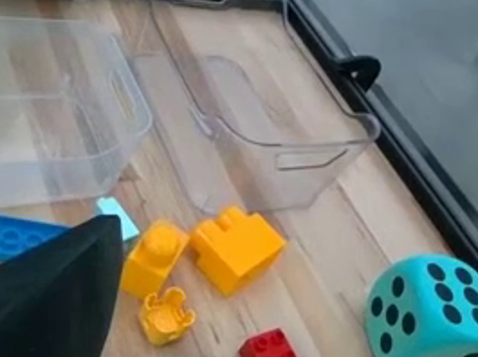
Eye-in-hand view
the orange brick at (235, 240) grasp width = 0.070 meters
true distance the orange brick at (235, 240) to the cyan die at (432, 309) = 0.163 meters
